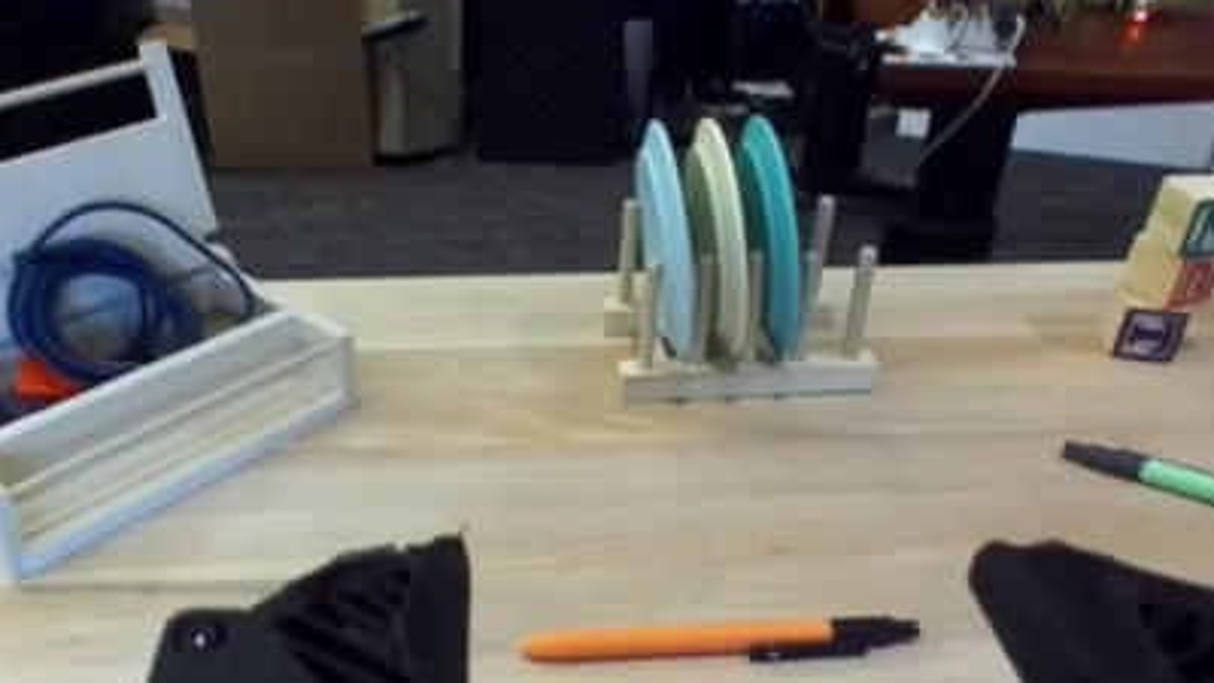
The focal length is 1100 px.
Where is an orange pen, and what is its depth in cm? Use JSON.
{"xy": [790, 638], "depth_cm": 40.5}
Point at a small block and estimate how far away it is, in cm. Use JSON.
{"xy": [1166, 277], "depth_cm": 54.5}
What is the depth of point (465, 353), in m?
0.589
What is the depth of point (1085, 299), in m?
0.628
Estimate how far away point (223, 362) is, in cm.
51.4
